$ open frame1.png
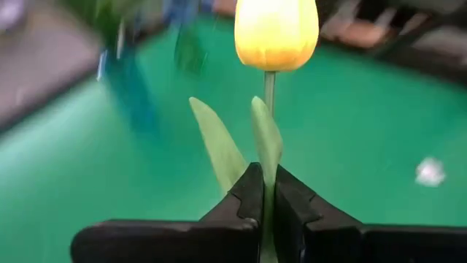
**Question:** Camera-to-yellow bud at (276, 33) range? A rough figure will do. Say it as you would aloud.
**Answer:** ninety-six millimetres

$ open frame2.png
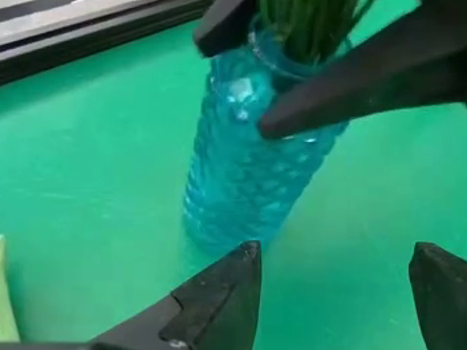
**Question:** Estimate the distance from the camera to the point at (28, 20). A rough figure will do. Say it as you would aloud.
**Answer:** three hundred nine millimetres

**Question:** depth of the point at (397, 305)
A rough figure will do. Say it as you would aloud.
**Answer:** two hundred twenty-six millimetres

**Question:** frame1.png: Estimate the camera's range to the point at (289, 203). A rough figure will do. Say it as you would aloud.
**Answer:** sixty-eight millimetres

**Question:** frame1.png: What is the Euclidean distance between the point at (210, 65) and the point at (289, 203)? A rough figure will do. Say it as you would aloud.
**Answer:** four hundred seventy-five millimetres

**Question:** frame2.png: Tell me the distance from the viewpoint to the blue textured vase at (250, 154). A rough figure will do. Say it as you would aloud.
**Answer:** one hundred fifty-seven millimetres

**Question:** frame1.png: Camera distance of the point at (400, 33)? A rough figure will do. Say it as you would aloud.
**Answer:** four hundred seventy-eight millimetres

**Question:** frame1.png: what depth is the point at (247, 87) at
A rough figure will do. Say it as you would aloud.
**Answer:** four hundred sixty-five millimetres

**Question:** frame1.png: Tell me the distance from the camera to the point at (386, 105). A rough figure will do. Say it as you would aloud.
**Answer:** four hundred forty-four millimetres

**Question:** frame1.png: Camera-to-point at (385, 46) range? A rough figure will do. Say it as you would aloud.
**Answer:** five hundred five millimetres

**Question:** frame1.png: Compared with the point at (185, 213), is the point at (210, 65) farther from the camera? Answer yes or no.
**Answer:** yes

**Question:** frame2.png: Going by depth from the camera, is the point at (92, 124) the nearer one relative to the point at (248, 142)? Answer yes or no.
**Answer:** no

